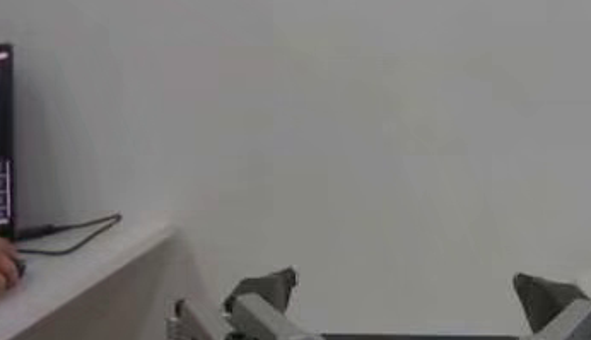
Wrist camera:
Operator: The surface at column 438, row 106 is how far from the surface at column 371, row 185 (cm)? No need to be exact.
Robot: approximately 13 centimeters
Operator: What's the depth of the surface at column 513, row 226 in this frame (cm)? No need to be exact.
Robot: approximately 66 centimeters
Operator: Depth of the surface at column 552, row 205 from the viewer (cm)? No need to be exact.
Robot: approximately 65 centimeters
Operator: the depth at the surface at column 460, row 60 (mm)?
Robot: approximately 651 millimeters
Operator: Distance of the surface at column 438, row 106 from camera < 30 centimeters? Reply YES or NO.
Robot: NO
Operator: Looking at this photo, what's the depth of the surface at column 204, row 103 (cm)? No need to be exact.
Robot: approximately 74 centimeters
